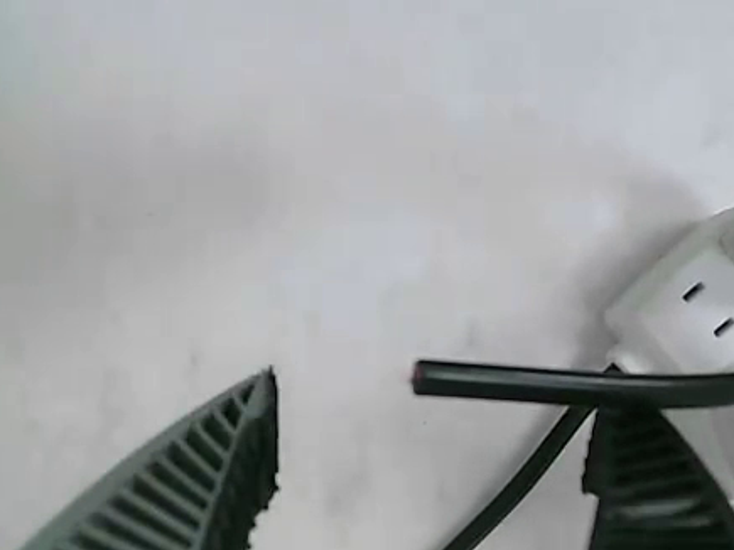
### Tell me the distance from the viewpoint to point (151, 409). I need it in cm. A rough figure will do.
21 cm.

